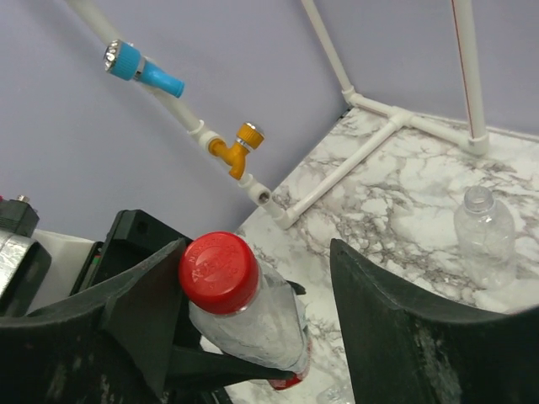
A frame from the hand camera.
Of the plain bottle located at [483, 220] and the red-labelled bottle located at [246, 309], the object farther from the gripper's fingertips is the plain bottle.
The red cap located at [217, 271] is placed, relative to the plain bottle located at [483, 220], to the left in this shot.
